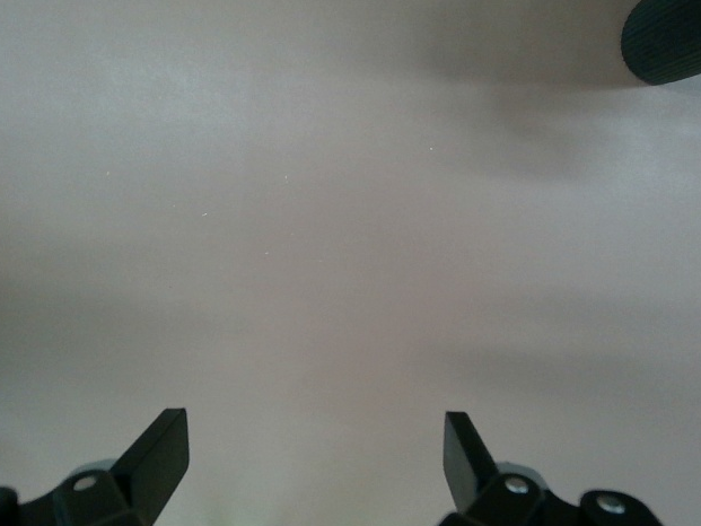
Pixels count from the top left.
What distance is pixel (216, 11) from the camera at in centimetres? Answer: I'd estimate 49.1 centimeters.
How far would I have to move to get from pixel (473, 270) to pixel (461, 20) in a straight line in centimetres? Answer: About 28.0 centimeters apart.
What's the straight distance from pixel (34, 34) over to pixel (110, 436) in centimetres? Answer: Around 52.7 centimeters.
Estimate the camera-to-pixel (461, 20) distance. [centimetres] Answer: Looks like 47.4 centimeters.
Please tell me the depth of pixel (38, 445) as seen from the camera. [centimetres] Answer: The depth is 62.6 centimeters.
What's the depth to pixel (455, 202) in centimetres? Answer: Close to 51.3 centimeters.
